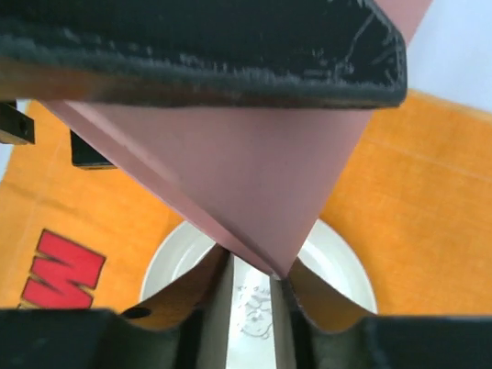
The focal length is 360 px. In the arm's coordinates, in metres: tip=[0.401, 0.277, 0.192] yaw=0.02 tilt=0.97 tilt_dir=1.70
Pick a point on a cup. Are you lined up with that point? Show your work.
Cup: pixel (260, 182)
Where the gripper would land if lowered straight down: (284, 234)
Error right in the picture ≈ 0.014 m (measured in the arm's xy plane; from this camera angle, the point appears left of the landing spot)
Error up in the picture ≈ 0.016 m
Picture right, in the arm's axes = (cos(yaw), sin(yaw)) = (cos(0.02), sin(0.02)) = (1.000, 0.020)
Picture up, in the arm's axes = (-sin(yaw), cos(yaw)) = (-0.020, 1.000)
Move = error right × picture right + error up × picture up = 0.014 × (1.000, 0.020) + 0.016 × (-0.020, 1.000) = (0.014, 0.016) m
Target = tip + move = (0.401, 0.277) + (0.014, 0.016) = (0.415, 0.293) m
Distance to move = √(0.014² + 0.016²) = 0.021 m
Lined up (within 0.02 m)? 0.021 ≥ 0.02, so no
